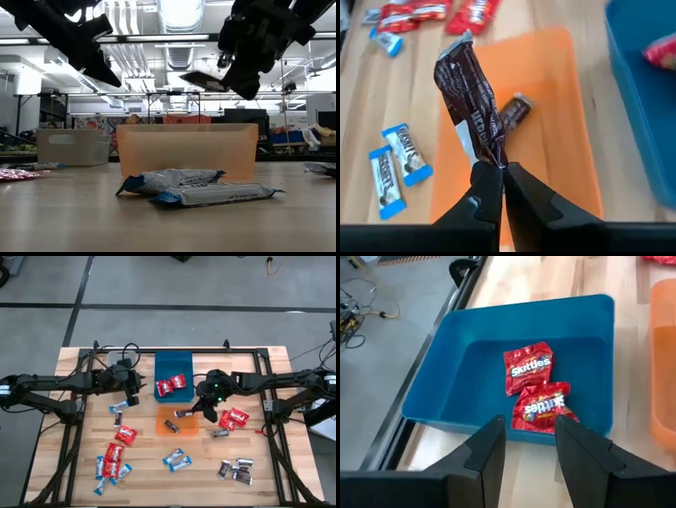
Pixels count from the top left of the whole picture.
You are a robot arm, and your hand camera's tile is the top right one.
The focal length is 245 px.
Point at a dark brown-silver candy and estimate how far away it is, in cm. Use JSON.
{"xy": [473, 105], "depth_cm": 10.1}
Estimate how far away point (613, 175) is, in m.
0.215
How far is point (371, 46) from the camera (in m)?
0.444
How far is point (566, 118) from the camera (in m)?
0.251
